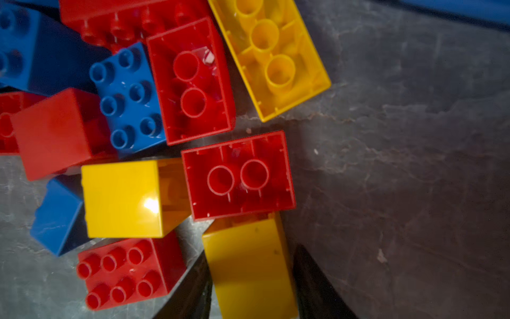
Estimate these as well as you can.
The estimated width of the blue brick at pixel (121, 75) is 3 cm.
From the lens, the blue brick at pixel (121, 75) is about 9 cm away.
